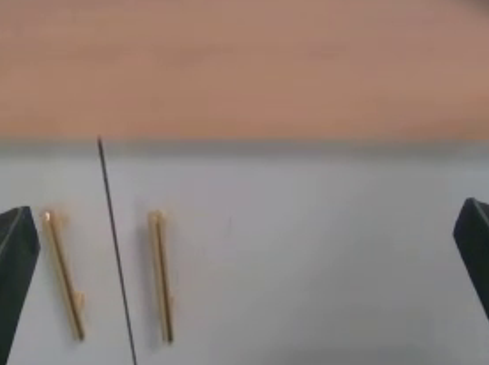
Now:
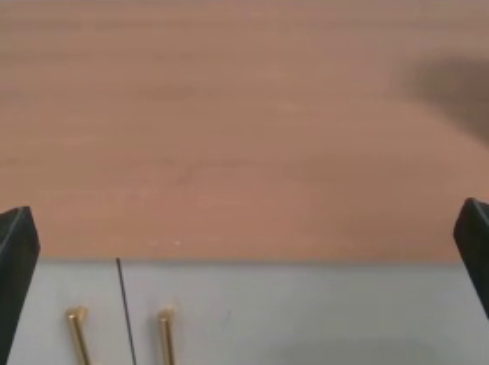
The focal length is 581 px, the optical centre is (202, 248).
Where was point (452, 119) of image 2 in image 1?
[485, 11]
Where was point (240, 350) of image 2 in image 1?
[244, 267]
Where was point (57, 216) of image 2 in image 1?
[29, 94]
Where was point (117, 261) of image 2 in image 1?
[99, 145]
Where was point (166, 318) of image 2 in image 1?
[157, 222]
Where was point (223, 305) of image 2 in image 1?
[224, 207]
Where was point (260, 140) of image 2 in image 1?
[266, 29]
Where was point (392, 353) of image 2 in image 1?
[418, 272]
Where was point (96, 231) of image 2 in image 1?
[74, 108]
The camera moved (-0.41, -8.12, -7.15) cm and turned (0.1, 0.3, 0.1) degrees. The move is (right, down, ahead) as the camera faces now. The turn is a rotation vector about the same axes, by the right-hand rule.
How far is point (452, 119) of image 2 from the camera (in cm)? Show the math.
Same point in image 1: (485, 11)
Lens distortion: small
Without the rotation = (485, 11) rotated by (-0.1, -0.3, -0.1) degrees = (481, 12)
Parallax in y = 12 − 119 = -107 px
Pixels from centre = 12 − 248 = -236 px
Depth = (focal length × move down − pixels from centre × move ahead) ÷ parallax = (581 × (-8.12) − (-236) × (-7.15)) ÷ (-107) = (-4717.72 − 1687.4) ÷ (-107) = -6405.12 ÷ (-107) = 59.9 cm
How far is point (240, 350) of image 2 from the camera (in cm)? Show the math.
Same point in image 1: (244, 267)
Lens distortion: small
Without the rotation = (244, 267) rotated by (-0.1, -0.3, -0.1) degrees = (241, 268)
Parallax in y = 268 − 350 = -82 px
Pixels from centre = 268 − 248 = 20 px
Depth = (focal length × move down − pixels from centre × move ahead) ÷ parallax = (581 × (-8.12) − 20 × (-7.15)) ÷ (-82) = (-4717.72 − (-143)) ÷ (-82) = -4574.72 ÷ (-82) = 55.8 cm
